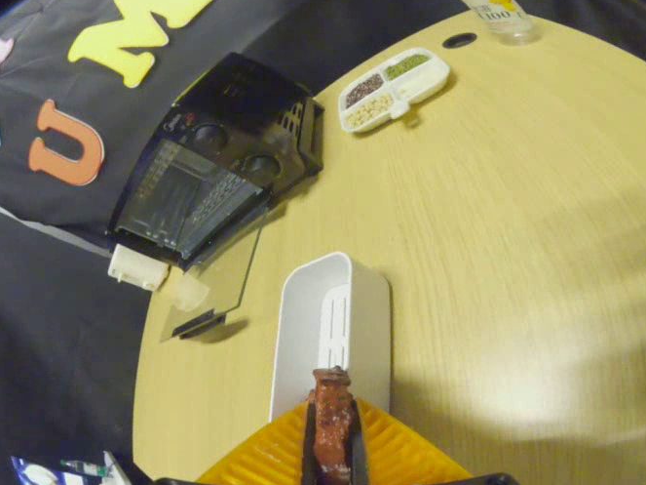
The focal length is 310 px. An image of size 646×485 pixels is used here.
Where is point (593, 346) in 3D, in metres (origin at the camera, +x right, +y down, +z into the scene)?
(0.140, 0.055, 0.106)

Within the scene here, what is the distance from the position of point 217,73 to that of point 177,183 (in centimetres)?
32.9

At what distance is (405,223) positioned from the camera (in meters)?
0.26

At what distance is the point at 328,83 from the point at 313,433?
2.298 ft

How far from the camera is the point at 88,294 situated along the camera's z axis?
0.89m

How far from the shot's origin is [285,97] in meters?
0.45

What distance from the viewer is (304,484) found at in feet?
0.21

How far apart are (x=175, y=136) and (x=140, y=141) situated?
53.2 cm

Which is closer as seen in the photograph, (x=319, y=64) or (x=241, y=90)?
(x=241, y=90)

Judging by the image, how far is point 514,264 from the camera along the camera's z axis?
0.17 m

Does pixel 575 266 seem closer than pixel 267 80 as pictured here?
Yes

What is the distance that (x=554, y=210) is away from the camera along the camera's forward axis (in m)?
0.16

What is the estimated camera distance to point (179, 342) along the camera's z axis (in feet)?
1.63

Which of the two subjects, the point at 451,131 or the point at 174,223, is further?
the point at 174,223

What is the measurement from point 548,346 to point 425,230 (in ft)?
0.46

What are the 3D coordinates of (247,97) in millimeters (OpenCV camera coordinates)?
(-103, -230, 375)

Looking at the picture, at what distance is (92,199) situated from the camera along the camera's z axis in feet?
2.64

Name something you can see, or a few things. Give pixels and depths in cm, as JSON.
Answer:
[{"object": "black toaster oven", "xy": [218, 163], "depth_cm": 34.3}, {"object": "reddish-brown food strip", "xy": [332, 436], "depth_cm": 9.2}, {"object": "bin", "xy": [329, 331], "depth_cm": 23.7}]
